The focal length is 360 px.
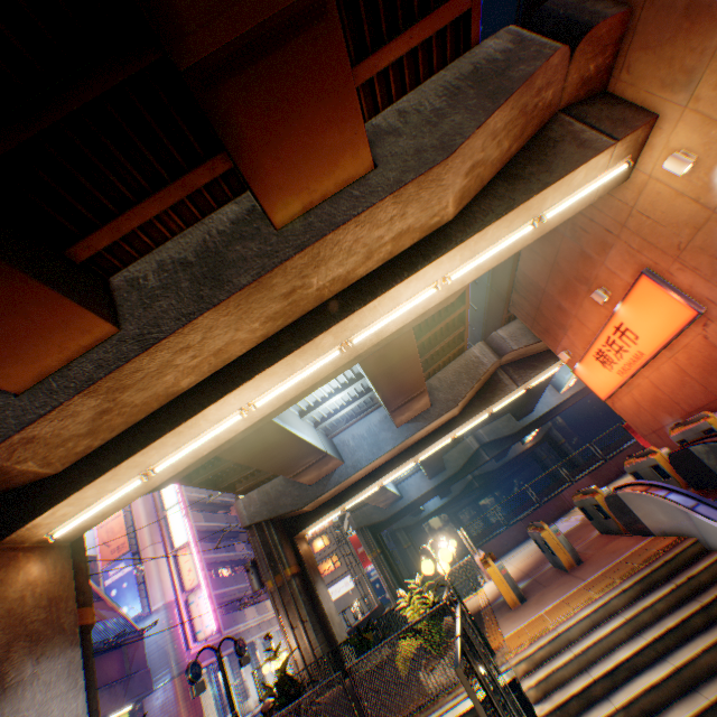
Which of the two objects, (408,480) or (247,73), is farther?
(408,480)

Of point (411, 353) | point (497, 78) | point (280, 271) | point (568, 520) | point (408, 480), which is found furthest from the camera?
point (408, 480)

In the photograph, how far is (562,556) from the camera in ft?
30.3

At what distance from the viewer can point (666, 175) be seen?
25.2ft

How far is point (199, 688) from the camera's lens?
10.6 meters

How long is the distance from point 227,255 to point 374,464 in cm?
1477

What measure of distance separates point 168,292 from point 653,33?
9941mm

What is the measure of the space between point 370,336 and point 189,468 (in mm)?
6094

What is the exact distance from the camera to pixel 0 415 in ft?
20.3

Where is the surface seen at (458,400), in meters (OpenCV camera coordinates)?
(5.16, 2.16, 18.44)

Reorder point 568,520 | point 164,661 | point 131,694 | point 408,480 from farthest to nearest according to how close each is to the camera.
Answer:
1. point 408,480
2. point 164,661
3. point 131,694
4. point 568,520

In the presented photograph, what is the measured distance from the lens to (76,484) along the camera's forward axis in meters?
6.92

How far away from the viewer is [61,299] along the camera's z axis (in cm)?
550

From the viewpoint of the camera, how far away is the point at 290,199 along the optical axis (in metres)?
6.18

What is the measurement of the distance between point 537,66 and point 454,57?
2.03 meters

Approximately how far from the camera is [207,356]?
6.79 meters

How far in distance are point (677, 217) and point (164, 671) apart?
3591 centimetres

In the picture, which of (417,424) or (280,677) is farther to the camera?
(417,424)

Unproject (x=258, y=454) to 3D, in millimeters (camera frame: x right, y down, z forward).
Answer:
(-3623, 3461, 12953)

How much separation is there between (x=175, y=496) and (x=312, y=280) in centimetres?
3239

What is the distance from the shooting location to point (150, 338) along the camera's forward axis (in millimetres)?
6062

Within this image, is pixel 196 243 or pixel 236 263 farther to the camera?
pixel 196 243

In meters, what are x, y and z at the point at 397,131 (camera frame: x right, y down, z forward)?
(0.73, -4.27, 6.75)
